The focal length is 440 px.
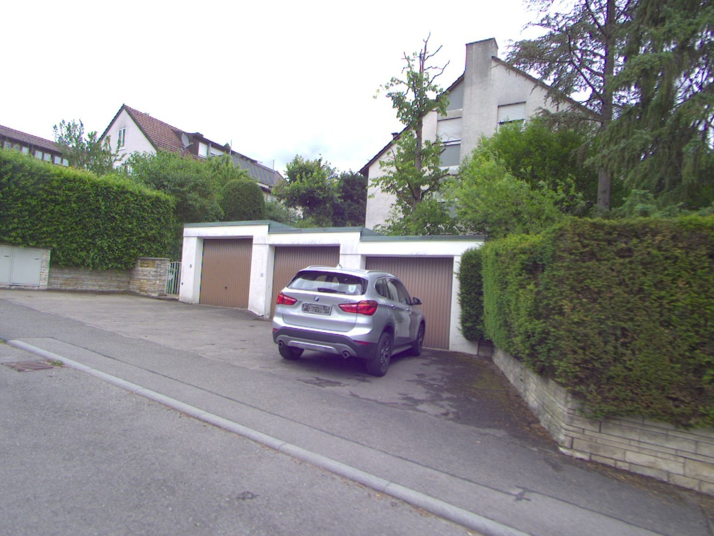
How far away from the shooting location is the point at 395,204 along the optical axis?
2343 centimetres

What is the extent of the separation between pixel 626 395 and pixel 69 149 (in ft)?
72.7

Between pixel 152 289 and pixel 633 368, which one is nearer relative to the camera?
pixel 633 368

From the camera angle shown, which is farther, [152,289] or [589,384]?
[152,289]

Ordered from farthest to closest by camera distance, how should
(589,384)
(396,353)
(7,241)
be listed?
1. (7,241)
2. (396,353)
3. (589,384)

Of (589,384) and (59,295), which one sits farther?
(59,295)

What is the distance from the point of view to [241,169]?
27566mm

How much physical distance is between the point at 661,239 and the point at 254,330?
8342 mm

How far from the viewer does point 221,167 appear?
2577cm

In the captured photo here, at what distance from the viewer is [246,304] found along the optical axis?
1362 centimetres

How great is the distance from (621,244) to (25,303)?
12042 mm

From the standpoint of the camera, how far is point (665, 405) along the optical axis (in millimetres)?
3913

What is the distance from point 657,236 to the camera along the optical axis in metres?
4.00

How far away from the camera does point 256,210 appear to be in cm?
2181

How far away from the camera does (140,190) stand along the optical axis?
52.4 ft

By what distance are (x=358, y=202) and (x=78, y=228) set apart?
21039 millimetres

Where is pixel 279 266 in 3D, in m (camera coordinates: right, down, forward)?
(-2.32, -0.04, 13.11)

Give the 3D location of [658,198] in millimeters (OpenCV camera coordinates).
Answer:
(4158, -923, 6192)

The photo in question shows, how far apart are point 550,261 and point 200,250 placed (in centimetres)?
1234

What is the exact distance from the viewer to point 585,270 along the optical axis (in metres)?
4.23

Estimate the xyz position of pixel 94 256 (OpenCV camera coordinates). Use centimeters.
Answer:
(-873, -38, 1446)

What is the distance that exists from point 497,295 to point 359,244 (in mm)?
5405

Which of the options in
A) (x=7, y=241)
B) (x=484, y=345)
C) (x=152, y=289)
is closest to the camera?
(x=484, y=345)
